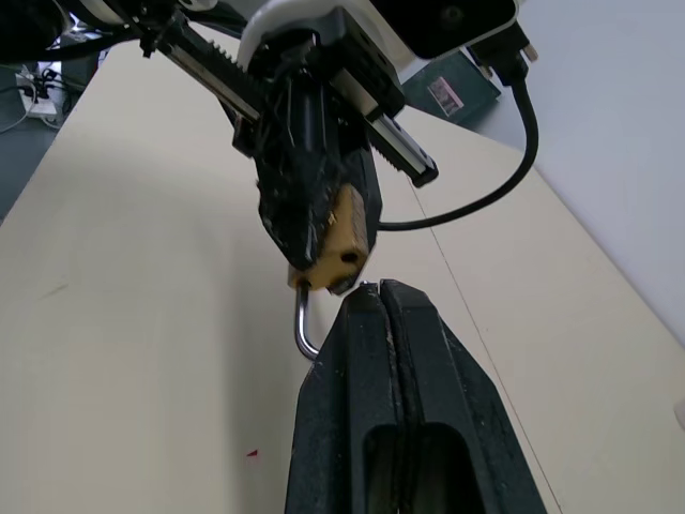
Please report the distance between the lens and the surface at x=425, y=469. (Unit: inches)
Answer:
2.4
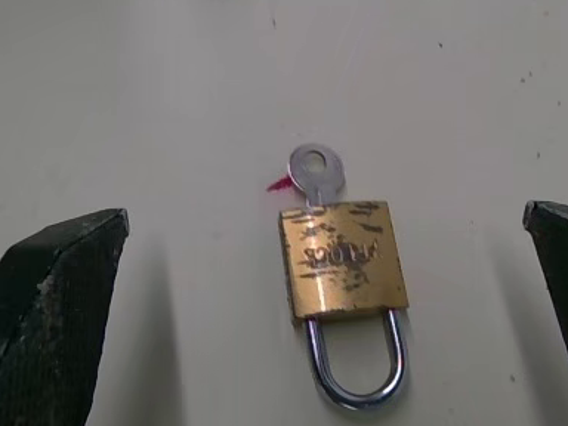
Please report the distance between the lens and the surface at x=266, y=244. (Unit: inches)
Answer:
5.1
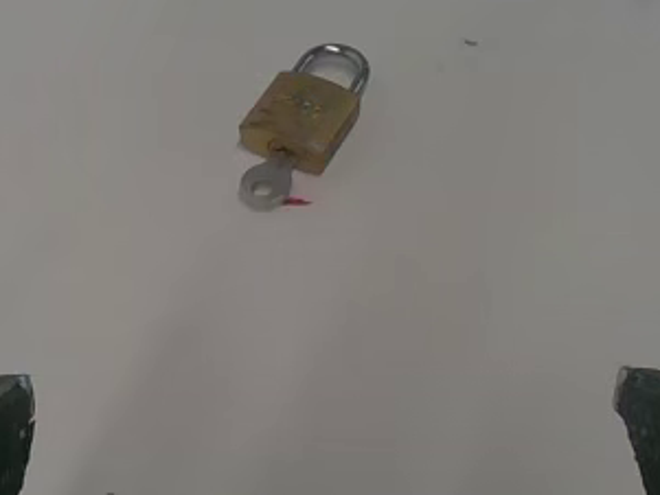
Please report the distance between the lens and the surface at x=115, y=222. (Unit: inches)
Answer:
8.2
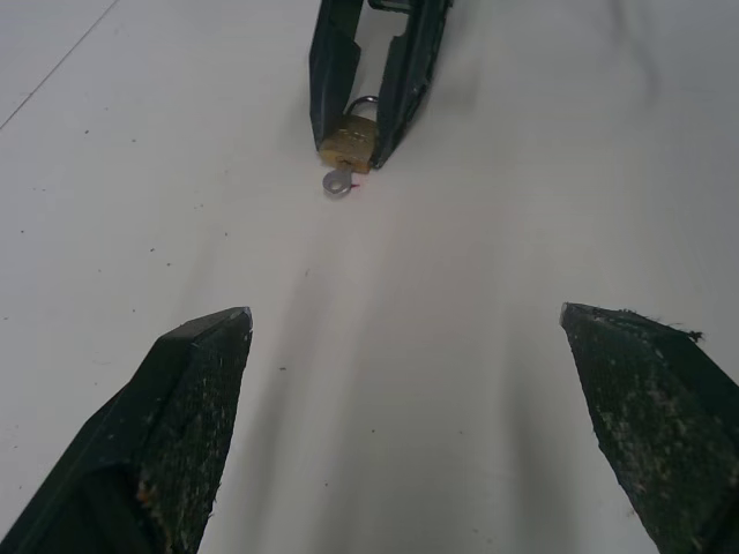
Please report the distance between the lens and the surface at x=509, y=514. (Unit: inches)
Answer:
5.2
